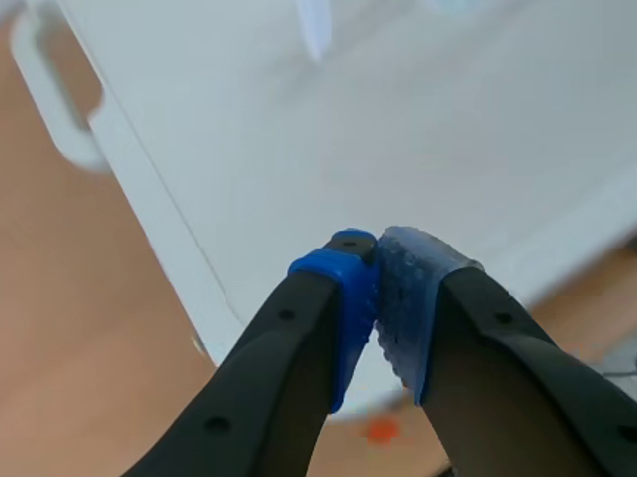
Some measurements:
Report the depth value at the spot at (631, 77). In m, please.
about 0.256 meters

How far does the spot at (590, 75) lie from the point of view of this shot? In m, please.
about 0.262 meters

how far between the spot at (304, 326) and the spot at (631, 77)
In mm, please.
about 235 millimeters

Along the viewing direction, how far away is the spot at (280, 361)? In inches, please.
about 3.2 inches

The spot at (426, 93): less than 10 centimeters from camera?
no

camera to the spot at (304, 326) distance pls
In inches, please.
about 3.6 inches

